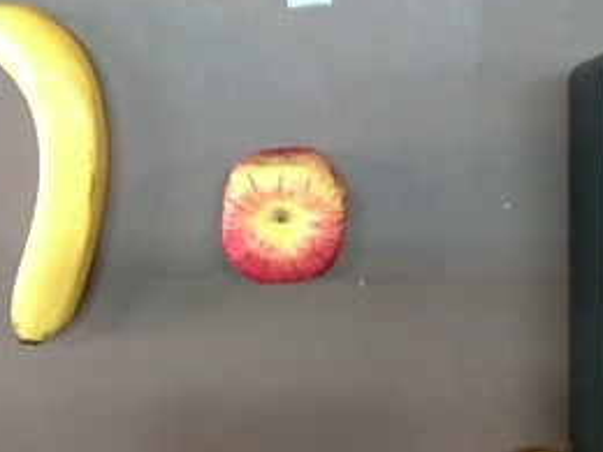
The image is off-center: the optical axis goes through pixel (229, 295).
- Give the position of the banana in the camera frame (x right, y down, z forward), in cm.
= [-9.8, -12.5, 46.4]
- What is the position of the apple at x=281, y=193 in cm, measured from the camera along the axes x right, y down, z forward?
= [2.5, -5.0, 44.1]
